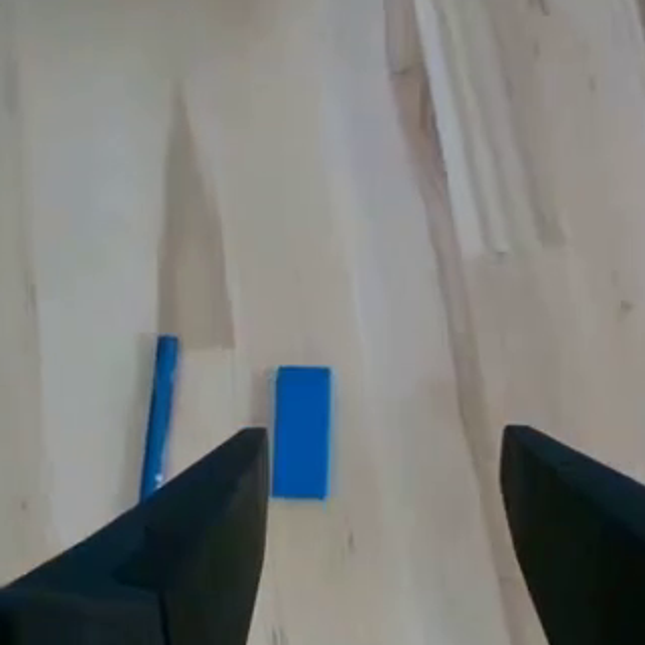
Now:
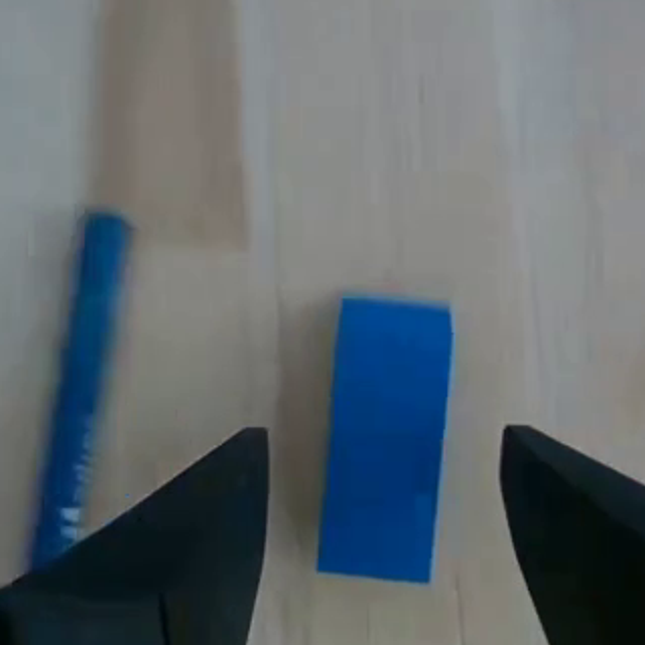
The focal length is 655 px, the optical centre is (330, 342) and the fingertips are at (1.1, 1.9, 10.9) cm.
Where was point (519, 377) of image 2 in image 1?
[366, 402]
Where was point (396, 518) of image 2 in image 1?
[307, 467]
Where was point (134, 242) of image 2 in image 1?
[180, 348]
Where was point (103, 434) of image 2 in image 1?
[170, 440]
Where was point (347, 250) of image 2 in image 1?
[281, 344]
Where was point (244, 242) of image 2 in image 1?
[233, 344]
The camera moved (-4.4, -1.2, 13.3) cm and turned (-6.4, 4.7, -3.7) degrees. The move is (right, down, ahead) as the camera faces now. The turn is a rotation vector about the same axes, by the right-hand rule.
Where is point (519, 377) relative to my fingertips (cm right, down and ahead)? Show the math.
Same point in image 1: (366, 402)
Lens distortion: small
With the camera's turn undone = (366, 402) rotated by (6.4, -4.7, 3.7) degrees = (311, 329)
Shift in x = 311 - 519 = -208 px
Pixels from centre = 311 - 330 = -19 px
Depth = (focal length * move right - pixels from centre * move ahead) / shift = (655 * (-4.4) - (-19) * 13.3) / (-208) = (-2882 - (-252.7)) / (-208) = -2629.3 / (-208) = 12.6 cm
Right of the camera = (x - centre x) * depth / focal length = (519 - 330) * 12.6 / 655 = 3.6 cm
Down from the camera = (y - centre y) * depth / focal length = (377 - 342) * 12.6 / 655 = 0.7 cm
Offset = (right, down, depth) - fingertips = (3.6, 0.7, 12.6) - (1.1, 1.9, 10.9) = (2.5, -1.2, 1.7) cm
Between the fingers? no
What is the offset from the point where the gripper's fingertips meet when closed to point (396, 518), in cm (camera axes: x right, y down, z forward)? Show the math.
Same point in image 1: (307, 467)
Lens distortion: small
With the camera's turn undone = (307, 467) rotated by (6.4, -4.7, 3.7) degrees = (248, 390)
Shift in x = 248 - 396 = -148 px
Pixels from centre = 248 - 330 = -82 px
Depth = (focal length * move right - pixels from centre * move ahead) / shift = (655 * (-4.4) - (-82) * 13.3) / (-148) = (-2882 - (-1090.6)) / (-148) = -1791.4 / (-148) = 12.1 cm
Right of the camera = (x - centre x) * depth / focal length = (396 - 330) * 12.1 / 655 = 1.2 cm
Down from the camera = (y - centre y) * depth / focal length = (518 - 342) * 12.1 / 655 = 3.3 cm
Offset = (right, down, depth) - fingertips = (1.2, 3.3, 12.1) - (1.1, 1.9, 10.9) = (0.1, 1.4, 1.2) cm
Between the fingers? maybe
